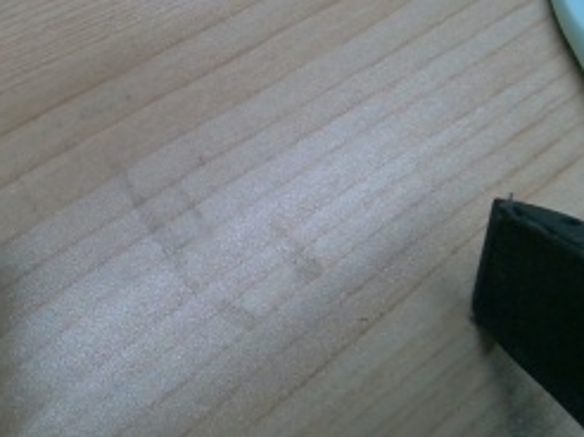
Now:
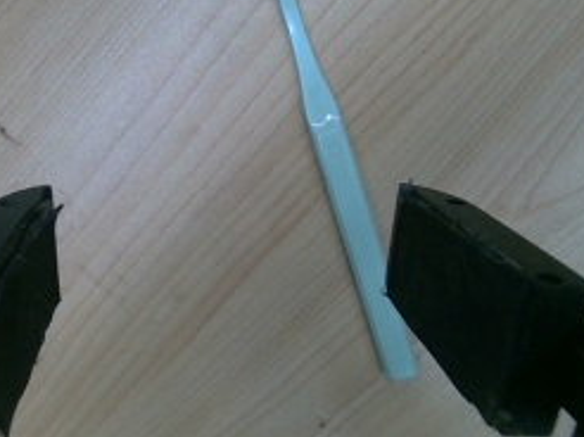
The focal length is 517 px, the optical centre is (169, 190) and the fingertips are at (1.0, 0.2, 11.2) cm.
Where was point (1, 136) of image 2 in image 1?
out of view
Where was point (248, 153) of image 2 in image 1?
[466, 60]
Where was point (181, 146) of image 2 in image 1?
[357, 28]
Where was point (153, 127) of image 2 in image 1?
out of view
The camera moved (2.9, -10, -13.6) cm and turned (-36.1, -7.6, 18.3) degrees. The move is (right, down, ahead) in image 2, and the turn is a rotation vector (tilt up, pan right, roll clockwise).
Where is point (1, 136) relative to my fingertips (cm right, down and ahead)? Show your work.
In image 1: out of view, so can't triangulate
Depth ≈ 21.8 cm
Right of the camera = (x − centre x) × depth / focal length = (1 − 169) × 21.8 / 517 = -7.1 cm
Down from the camera = (y − centre y) × depth / focal length = (136 − 190) × 21.8 / 517 = -2.3 cm
From the fingertips = (right, down, depth) − fingertips = (-7.1, -2.3, 21.8) − (1.0, 0.2, 11.2) = (-8.1, -2.5, 10.6) cm
Between the fingers? no
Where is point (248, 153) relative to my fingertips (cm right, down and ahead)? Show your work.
In image 1: (466, 60)
Lens distortion: small
With the camera's turn undone = (466, 60) rotated by (36.1, 7.6, -18.3) degrees = (635, -710)
Shift in y = -710 − 153 = -863 px
Pixels from centre = -710 − 190 = -900 px
Depth = (focal length × move down − pixels from centre × move ahead) / shift = (517 × (-10) − (-900) × (-13.6)) / (-863) = (-5170 − 12240) / (-863) = -17410 / (-863) = 20.2 cm
Right of the camera = (x − centre x) × depth / focal length = (248 − 169) × 20.2 / 517 = 3.1 cm
Down from the camera = (y − centre y) × depth / focal length = (153 − 190) × 20.2 / 517 = -1.4 cm
From the fingertips = (right, down, depth) − fingertips = (3.1, -1.4, 20.2) − (1.0, 0.2, 11.2) = (2.1, -1.6, 9.0) cm
Between the fingers? no
